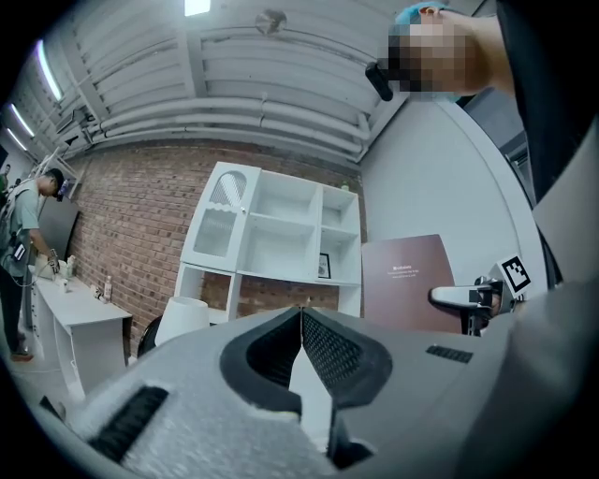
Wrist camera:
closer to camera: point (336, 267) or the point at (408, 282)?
point at (408, 282)
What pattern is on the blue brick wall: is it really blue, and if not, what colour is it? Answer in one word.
Brown
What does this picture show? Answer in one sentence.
A fisheye view past a gripper's dark jaws shows a room with a brick wall, a white shelving unit, a person at a white counter on the left and another person with a blurred face at the upper right.
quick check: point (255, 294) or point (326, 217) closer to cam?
point (255, 294)
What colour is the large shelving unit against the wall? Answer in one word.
White
